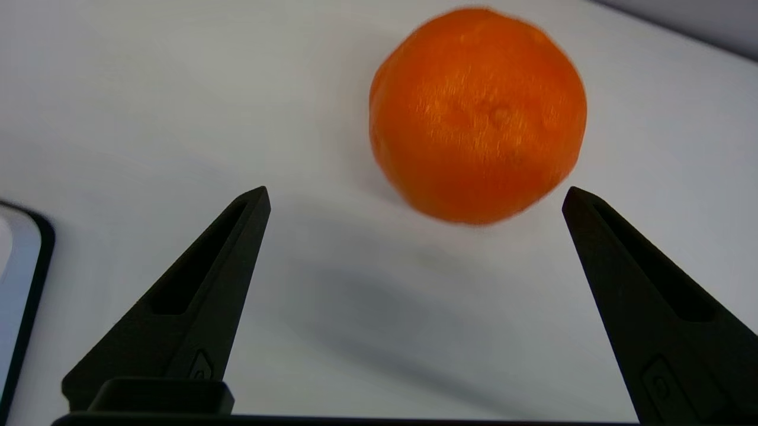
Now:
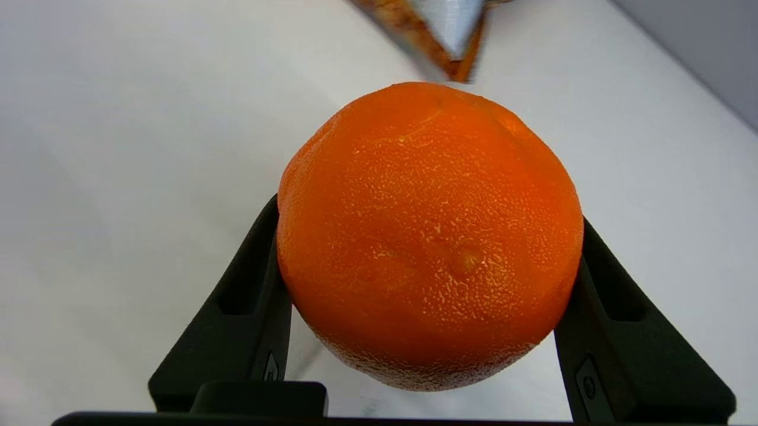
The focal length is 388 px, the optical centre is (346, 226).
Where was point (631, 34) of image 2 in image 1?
out of view
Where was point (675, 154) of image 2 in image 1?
out of view
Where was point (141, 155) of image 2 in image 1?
out of view
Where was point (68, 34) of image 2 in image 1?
out of view
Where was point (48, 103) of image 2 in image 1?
out of view
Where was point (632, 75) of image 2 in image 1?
out of view
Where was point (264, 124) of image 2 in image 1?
out of view
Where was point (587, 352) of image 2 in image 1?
on the gripper
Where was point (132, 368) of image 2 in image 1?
out of view
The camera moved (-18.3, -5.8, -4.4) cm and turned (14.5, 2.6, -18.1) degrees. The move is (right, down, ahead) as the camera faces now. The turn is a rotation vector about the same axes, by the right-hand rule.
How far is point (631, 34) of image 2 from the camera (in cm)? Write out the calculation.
In image 1: out of view, so can't triangulate
Estimated depth ≈ 32.0 cm
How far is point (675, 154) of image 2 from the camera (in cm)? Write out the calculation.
In image 1: out of view, so can't triangulate
Estimated depth ≈ 31.9 cm
